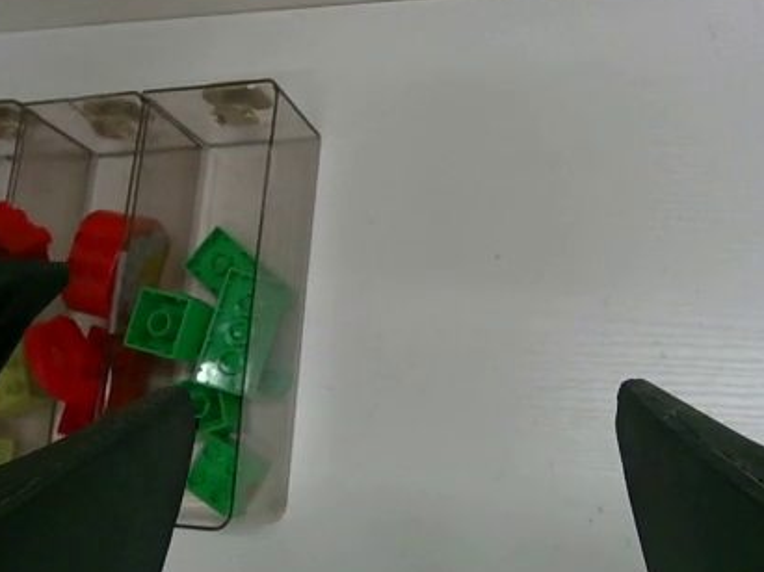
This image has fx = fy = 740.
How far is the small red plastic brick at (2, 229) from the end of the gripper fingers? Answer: 271 millimeters, roughly.
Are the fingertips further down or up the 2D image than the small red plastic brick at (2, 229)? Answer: In the 2D image, the fingertips appear further down.
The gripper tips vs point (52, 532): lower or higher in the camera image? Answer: The gripper tips are higher in the camera image.
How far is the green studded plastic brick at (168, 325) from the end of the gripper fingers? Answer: 257 millimeters, roughly.
